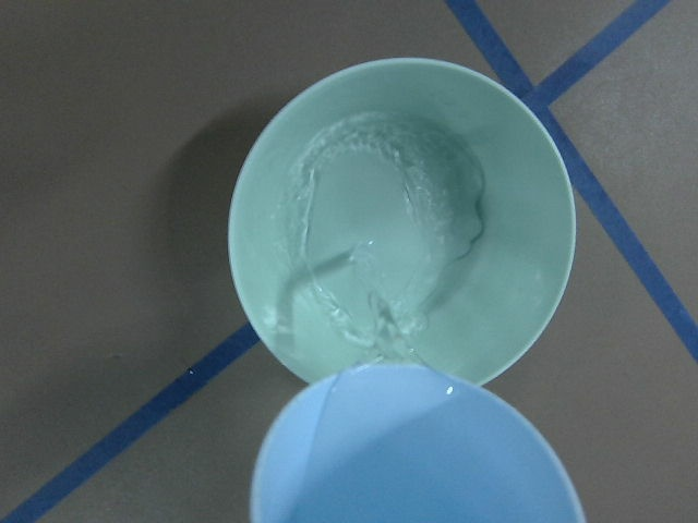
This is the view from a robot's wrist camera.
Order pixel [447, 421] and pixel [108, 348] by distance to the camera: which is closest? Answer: pixel [447, 421]
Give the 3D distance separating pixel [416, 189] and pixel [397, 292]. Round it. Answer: 2 inches
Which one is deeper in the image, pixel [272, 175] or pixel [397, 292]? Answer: pixel [397, 292]
